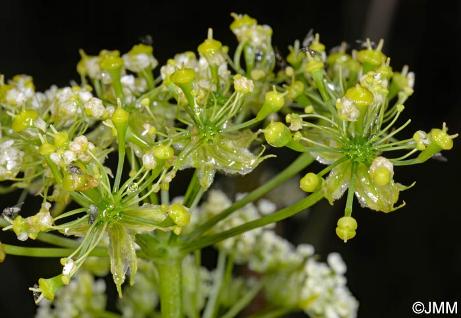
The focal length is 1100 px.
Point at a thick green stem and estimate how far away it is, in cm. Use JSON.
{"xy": [255, 223], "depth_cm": 11.2}
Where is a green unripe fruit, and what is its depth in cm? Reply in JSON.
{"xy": [437, 143], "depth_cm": 10.7}
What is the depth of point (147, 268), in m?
0.15
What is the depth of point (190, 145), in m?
0.11
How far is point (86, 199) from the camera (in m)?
0.11
